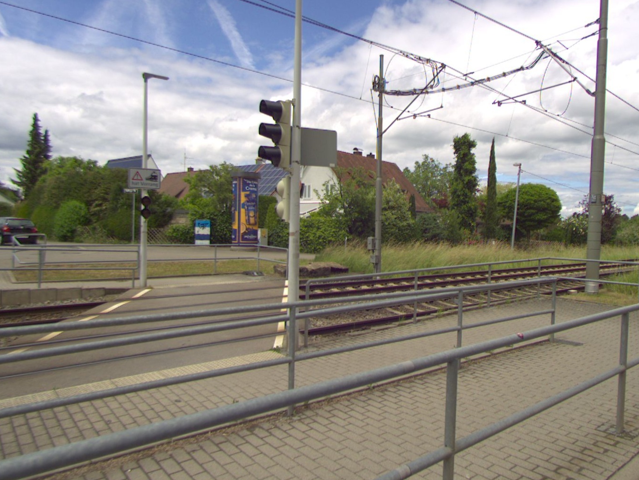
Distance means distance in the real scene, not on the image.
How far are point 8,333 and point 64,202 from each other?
23.2 m

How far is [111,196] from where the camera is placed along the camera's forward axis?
28018 millimetres

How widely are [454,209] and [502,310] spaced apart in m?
24.6

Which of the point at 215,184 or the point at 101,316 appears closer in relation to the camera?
the point at 101,316

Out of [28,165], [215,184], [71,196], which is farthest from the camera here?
[28,165]

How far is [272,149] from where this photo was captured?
6.00m

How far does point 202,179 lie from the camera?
2867cm

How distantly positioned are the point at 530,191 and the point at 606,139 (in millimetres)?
31209

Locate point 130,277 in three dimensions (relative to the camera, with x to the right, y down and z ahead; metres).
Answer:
(-5.41, 1.02, 13.91)

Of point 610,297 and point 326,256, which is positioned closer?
point 610,297

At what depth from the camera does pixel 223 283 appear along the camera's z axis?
13304mm

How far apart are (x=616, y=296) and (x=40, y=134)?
201ft

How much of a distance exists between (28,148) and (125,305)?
2163 inches

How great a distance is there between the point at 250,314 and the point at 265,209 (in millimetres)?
20651

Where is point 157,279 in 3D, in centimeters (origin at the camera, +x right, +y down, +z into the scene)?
(-461, 109, 1384)

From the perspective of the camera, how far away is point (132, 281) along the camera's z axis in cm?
1331

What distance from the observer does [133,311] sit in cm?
936

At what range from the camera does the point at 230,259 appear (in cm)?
1863

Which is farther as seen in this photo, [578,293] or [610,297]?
[578,293]

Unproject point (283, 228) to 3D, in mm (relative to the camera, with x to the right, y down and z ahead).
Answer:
(-2064, -628, 27776)

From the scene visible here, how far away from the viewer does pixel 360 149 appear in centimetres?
4669

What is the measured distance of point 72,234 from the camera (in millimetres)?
28162

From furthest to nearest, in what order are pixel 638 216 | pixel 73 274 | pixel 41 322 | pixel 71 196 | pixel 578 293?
pixel 638 216, pixel 71 196, pixel 73 274, pixel 578 293, pixel 41 322
